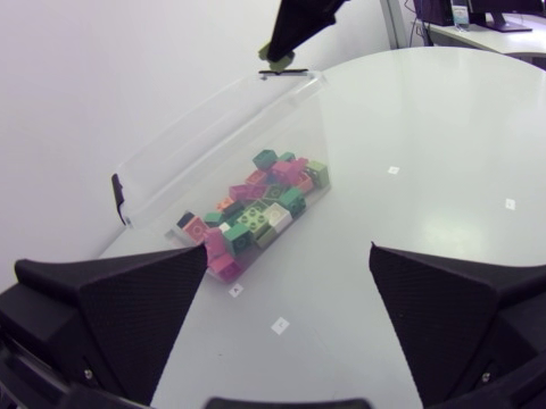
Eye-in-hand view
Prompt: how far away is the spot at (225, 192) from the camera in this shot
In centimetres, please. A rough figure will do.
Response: 27cm

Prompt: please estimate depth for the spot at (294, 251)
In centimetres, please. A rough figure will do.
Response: 34cm

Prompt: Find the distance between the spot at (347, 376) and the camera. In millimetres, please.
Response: 208mm

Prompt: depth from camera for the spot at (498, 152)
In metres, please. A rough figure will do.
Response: 0.30m

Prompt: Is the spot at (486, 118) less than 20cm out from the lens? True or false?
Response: false

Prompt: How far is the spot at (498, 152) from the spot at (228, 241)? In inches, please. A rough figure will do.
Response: 17in

